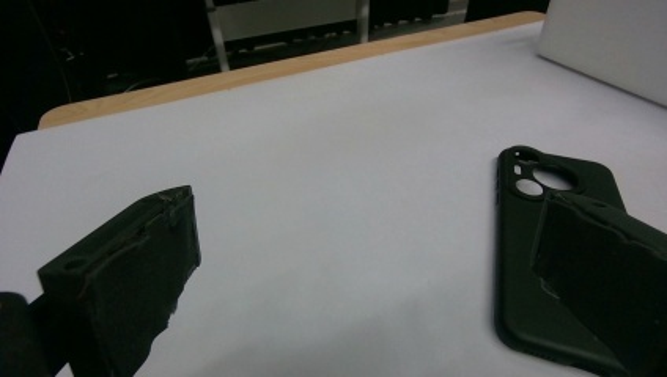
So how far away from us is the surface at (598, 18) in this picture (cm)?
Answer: 34.9 cm
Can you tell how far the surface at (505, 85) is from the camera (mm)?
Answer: 371 mm
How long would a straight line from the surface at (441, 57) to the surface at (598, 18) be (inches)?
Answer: 6.3 in
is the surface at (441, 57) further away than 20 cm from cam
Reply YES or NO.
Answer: YES
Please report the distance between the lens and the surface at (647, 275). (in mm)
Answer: 63 mm
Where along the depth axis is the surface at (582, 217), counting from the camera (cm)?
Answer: 7.4 cm
